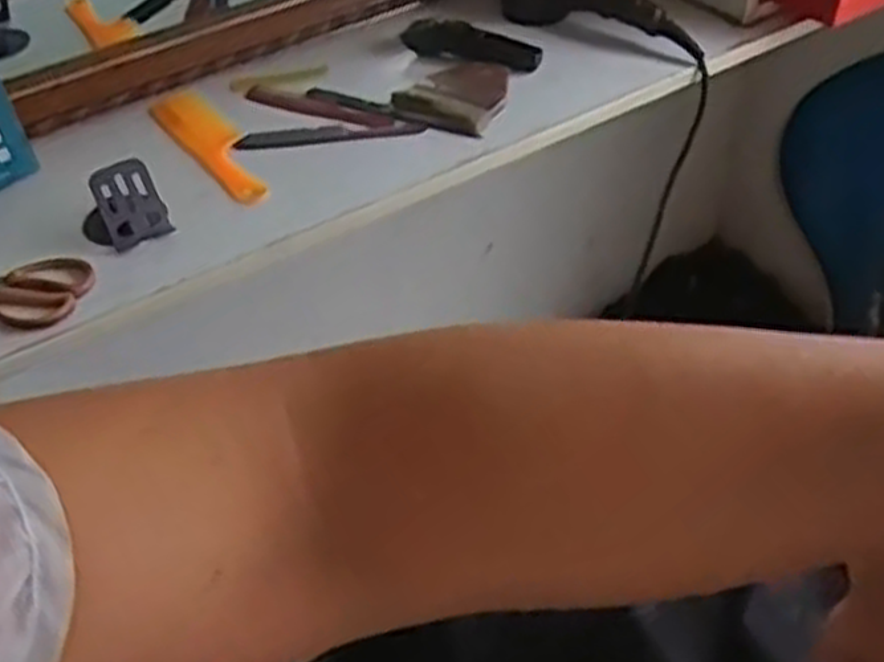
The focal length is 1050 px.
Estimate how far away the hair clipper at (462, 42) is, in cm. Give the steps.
Opposite edges: (400, 33), (542, 56)
True size ≈ 17.4 cm
Size in the image = sqrt((542 - 400)^2 + (56 - 33)^2) = 144 px
Depth = focal length * true size / size in the image = 1050 * 17.4 / 144 = 126.9 cm
